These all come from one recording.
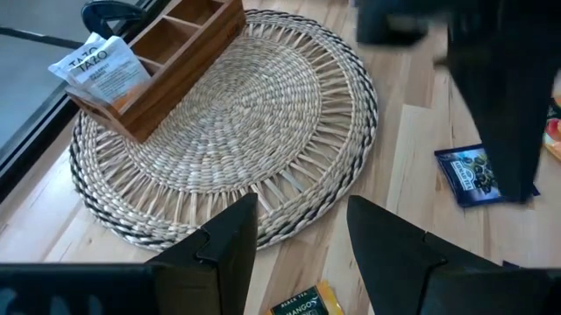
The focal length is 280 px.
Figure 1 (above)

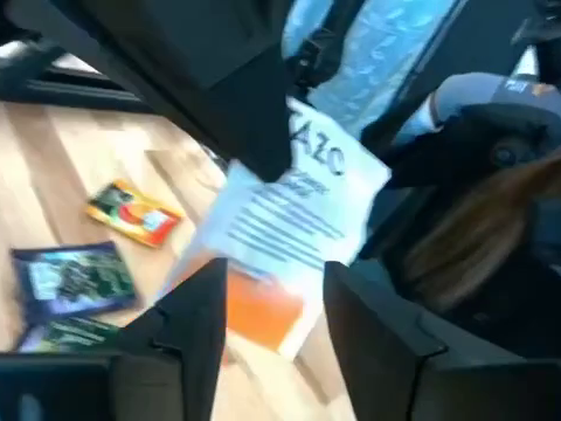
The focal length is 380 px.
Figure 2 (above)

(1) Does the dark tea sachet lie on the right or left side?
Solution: Left.
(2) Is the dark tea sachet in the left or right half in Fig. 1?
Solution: Right.
